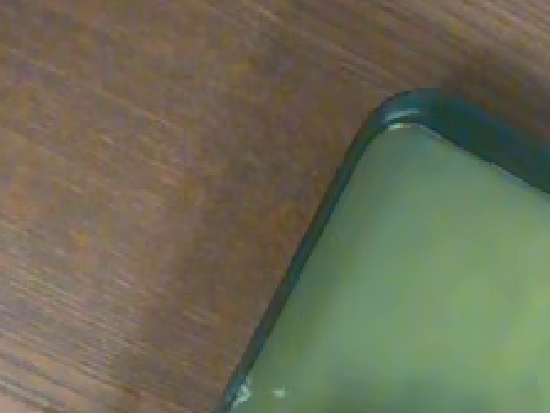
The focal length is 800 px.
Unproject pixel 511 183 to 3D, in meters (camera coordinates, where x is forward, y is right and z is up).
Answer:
(0.301, 0.090, 0.009)

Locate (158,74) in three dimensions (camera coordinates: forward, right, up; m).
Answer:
(0.303, -0.043, 0.049)

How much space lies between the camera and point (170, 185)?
303mm

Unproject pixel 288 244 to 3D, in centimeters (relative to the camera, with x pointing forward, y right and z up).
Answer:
(30.4, 0.5, -1.5)

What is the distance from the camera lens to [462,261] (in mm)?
301

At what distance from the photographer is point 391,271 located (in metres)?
0.301

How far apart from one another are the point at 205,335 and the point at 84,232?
5.9 cm

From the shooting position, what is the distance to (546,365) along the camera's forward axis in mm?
303

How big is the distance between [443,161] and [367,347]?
0.076 metres

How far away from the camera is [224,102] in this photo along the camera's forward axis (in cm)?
30.4

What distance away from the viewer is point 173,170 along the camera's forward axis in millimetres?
303

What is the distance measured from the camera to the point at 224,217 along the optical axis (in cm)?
30.3

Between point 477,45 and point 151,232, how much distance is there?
0.469 ft

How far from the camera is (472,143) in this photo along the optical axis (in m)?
0.293

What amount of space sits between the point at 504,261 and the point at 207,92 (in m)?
0.130

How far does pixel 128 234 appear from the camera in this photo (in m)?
0.303
